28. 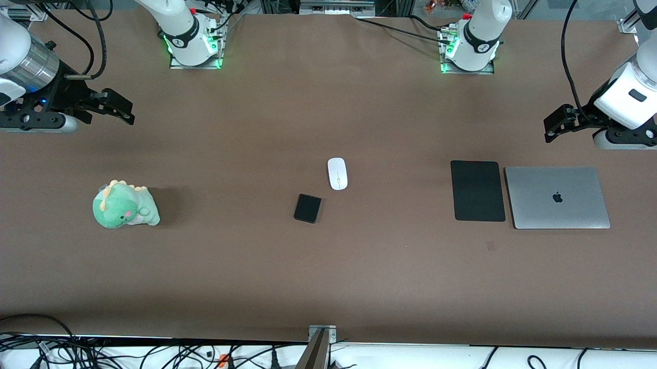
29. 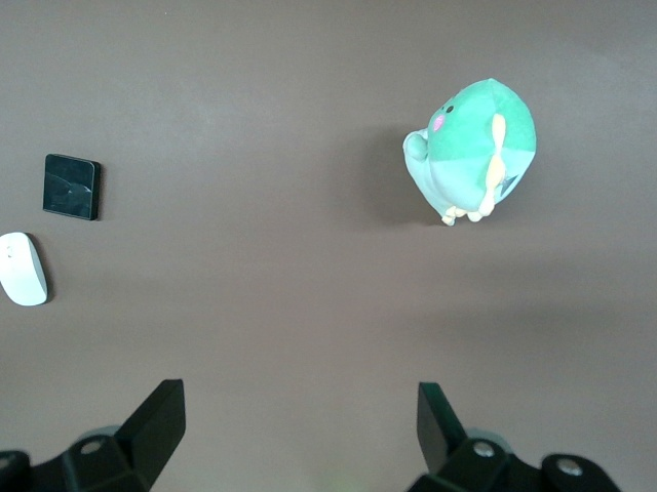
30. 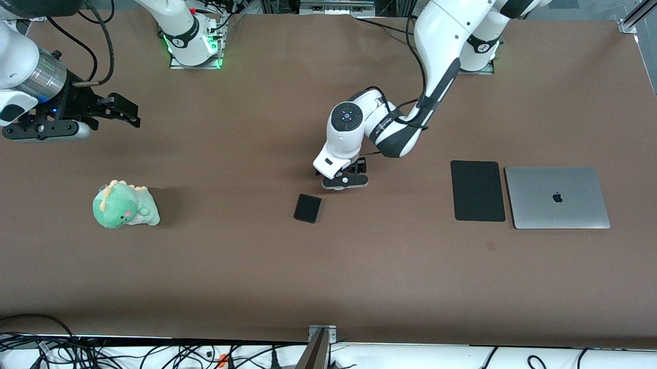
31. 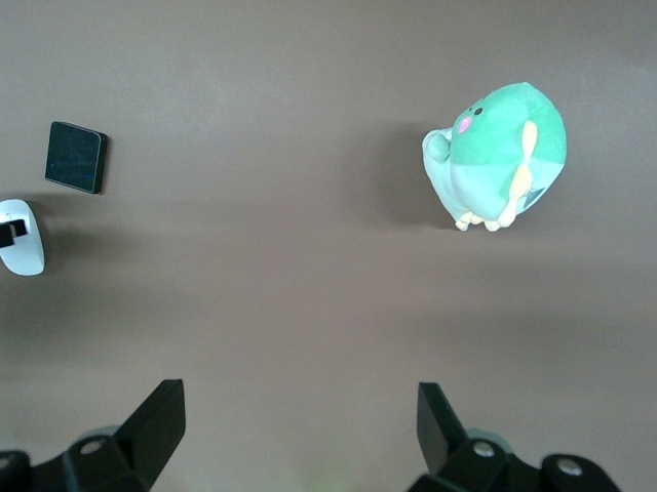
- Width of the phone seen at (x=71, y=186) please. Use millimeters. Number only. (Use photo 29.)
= 78
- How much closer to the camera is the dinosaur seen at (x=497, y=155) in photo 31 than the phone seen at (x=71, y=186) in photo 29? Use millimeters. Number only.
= 212
